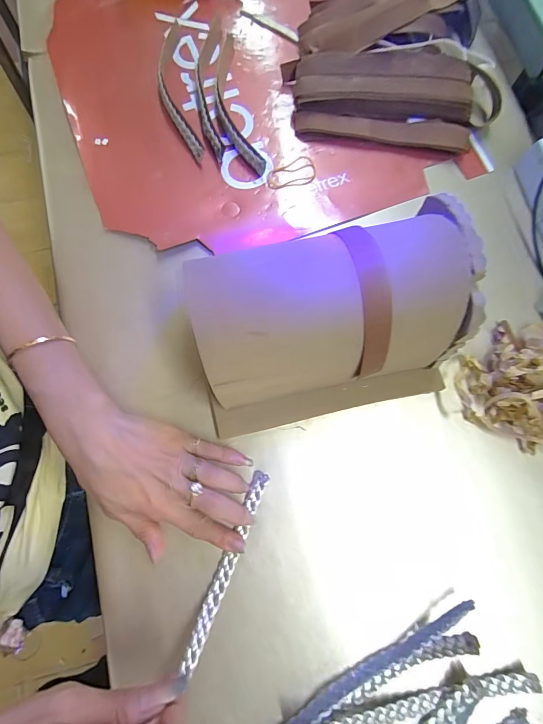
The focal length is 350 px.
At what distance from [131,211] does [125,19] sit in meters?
0.259

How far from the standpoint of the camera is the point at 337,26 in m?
0.375

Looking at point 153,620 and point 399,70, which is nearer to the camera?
point 153,620

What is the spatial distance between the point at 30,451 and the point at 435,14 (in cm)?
61.7

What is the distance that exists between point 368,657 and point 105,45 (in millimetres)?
678

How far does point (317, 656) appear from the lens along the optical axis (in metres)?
0.282

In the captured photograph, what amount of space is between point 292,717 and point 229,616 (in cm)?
8.3

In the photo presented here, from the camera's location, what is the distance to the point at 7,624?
12.41 inches

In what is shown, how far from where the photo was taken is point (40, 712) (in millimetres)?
186

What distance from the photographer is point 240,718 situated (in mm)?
271

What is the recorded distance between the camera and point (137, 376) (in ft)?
1.066

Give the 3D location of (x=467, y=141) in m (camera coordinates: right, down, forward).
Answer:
(0.207, -0.233, 0.370)

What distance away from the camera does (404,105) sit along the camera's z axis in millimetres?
368

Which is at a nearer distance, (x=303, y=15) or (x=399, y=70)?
(x=399, y=70)

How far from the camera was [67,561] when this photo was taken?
0.344 m

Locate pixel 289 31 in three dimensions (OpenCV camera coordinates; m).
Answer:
(0.020, -0.384, 0.401)

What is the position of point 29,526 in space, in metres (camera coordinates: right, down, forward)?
(-0.217, 0.147, 0.311)

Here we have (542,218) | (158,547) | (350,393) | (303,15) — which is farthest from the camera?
(303,15)

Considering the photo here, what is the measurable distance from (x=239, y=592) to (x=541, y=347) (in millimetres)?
333

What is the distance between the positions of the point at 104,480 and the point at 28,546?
124mm

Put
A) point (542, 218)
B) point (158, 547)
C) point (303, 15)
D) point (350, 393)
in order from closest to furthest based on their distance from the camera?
point (158, 547) → point (350, 393) → point (542, 218) → point (303, 15)

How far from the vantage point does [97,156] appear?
373 millimetres
